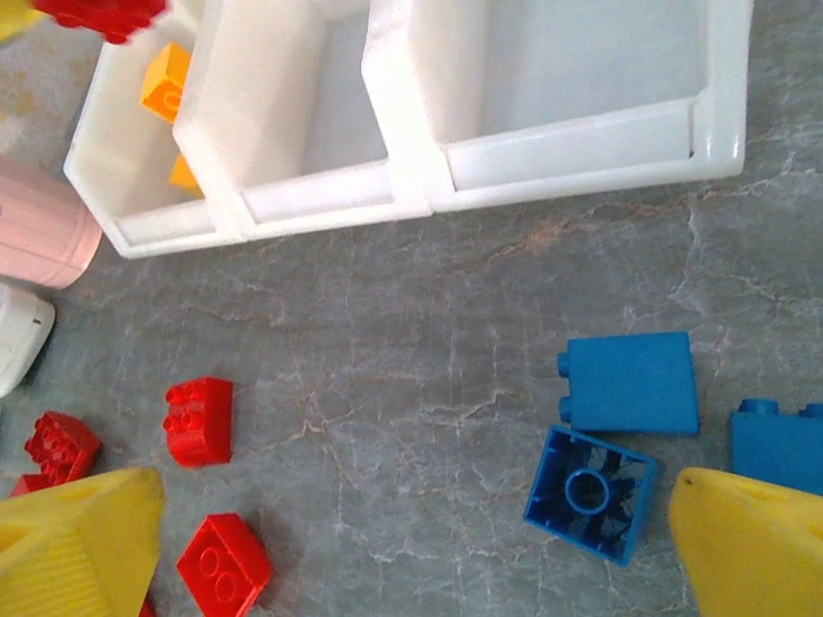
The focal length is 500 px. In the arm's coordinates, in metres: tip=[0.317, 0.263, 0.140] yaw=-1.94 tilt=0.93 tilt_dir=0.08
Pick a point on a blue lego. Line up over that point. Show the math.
Blue lego: at (593, 487)
Spot straight below the gripper: (548, 492)
Offset right in the picture: about 0.012 m
Offset up in the picture: about 0.002 m
Picture right, in the arm's axes = (cos(yaw), sin(yaw)) = (cos(-1.94), sin(-1.94)) = (-0.361, -0.933)
Picture up, in the arm's axes = (-sin(yaw), cos(yaw)) = (0.933, -0.361)
Move = offset right * picture right + offset up * picture up = 0.012 * (-0.361, -0.933) + 0.002 * (0.933, -0.361) = (-0.002, -0.012) m
Target = tip + move = (0.317, 0.263) + (-0.002, -0.012) = (0.315, 0.251) m
Length of the move = sqrt((-0.002)^2 + (-0.012)^2) = 0.012 m
Lined up to begin with (within 0.02 m)? 0.012 < 0.02, so yes
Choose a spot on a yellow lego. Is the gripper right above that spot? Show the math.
Yellow lego: at (163, 80)
Spot straight below the gripper: (548, 492)
Offset right in the picture: about -0.220 m
Offset up in the picture: about 0.249 m
Picture right, in the arm's axes = (cos(yaw), sin(yaw)) = (cos(-1.94), sin(-1.94)) = (-0.361, -0.933)
Picture up, in the arm's axes = (-sin(yaw), cos(yaw)) = (0.933, -0.361)
Move = offset right * picture right + offset up * picture up = -0.220 * (-0.361, -0.933) + 0.249 * (0.933, -0.361) = (0.312, 0.115) m
Target = tip + move = (0.317, 0.263) + (0.312, 0.115) = (0.629, 0.378) m
Length of the move = sqrt(0.312^2 + 0.115^2) = 0.333 m
Lined up (within 0.02 m)? 0.333 >= 0.02, so no
